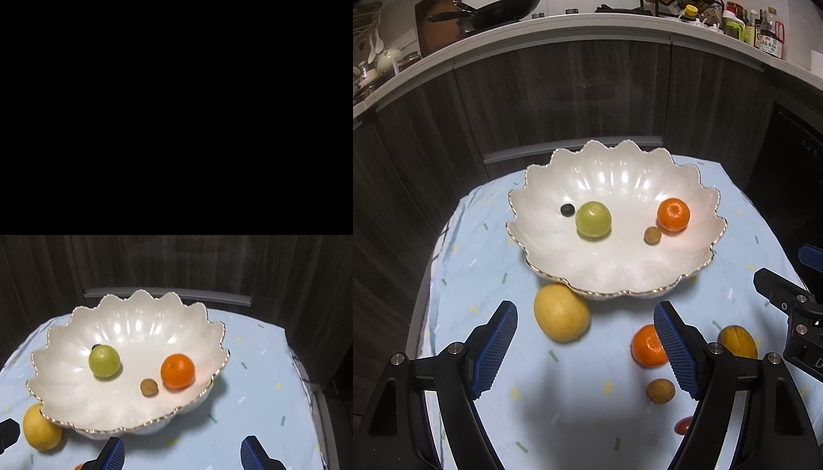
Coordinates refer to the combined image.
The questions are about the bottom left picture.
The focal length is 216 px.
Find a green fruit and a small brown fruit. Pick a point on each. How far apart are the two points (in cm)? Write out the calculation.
Green fruit: pixel (104, 361), depth: about 28.8 cm
Small brown fruit: pixel (148, 387), depth: about 28.2 cm
Gap across the image: about 7.5 cm
Depth gap = 28.8 - 28.2 = 0.6 cm
Distance = sqrt(gap across the image^2 + depth gap^2) = sqrt(7.5^2 + 0.6^2) = 7.5 cm
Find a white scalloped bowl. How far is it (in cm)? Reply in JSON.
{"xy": [67, 411], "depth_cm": 25.2}
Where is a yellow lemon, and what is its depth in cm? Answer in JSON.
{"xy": [41, 428], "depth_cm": 21.1}
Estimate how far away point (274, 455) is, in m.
0.231
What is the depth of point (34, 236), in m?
0.494
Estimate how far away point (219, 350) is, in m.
0.277
